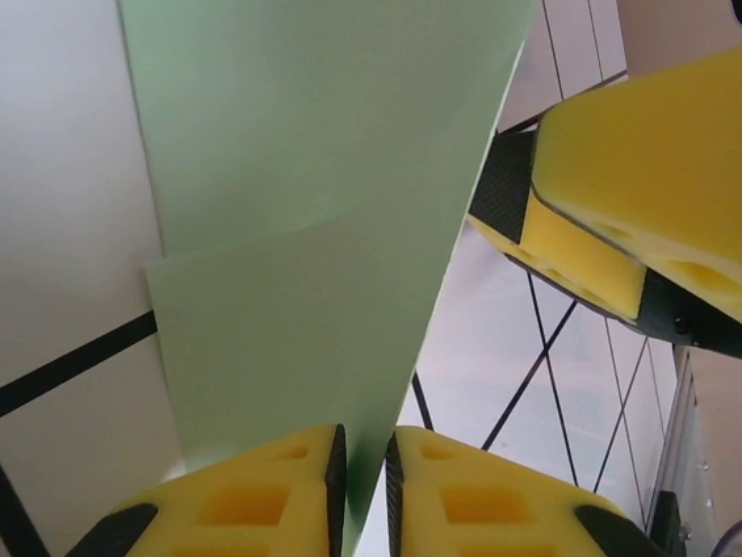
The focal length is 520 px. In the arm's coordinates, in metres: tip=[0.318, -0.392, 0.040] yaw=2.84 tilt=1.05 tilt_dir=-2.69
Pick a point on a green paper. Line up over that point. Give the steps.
Green paper: pixel (327, 125)
Going straight down, the gripper lands at: (366, 448)
Gap right in the picture ≈ -0.010 m
Gap up in the picture ≈ 0.059 m
Picture right, in the arm's axes = (cos(yaw), sin(yaw)) = (cos(2.84), sin(2.84)) = (-0.955, 0.297)
Picture up, in the arm's axes = (-sin(yaw), cos(yaw)) = (-0.297, -0.955)
Move = gap right × picture right + gap up × picture up = -0.010 × (-0.955, 0.297) + 0.059 × (-0.297, -0.955) = (-0.008, -0.059) m
Goal = tip + move = (0.318, -0.392) + (-0.008, -0.059) = (0.310, -0.451) m
Distance to move = √((-0.008)² + (-0.059)²) = 0.060 m
Lined up before moving (within 0.02 m)? 0.060 ≥ 0.02, so no
